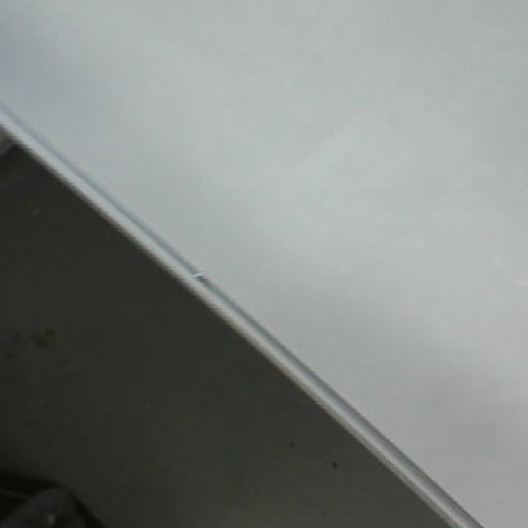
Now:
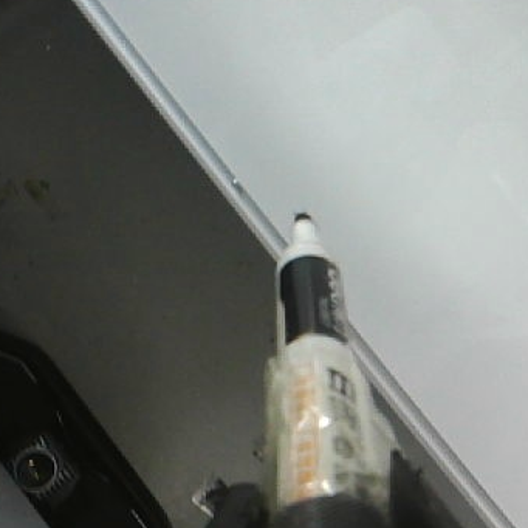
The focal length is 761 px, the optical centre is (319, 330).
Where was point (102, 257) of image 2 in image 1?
[112, 390]
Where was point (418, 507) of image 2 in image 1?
on the gripper
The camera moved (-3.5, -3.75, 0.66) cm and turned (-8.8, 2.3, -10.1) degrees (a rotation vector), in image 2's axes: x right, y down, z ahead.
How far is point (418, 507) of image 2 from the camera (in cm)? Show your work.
Match in image 1: it moves with the camera, so can't triangulate
Estimated depth ≈ 10.1 cm
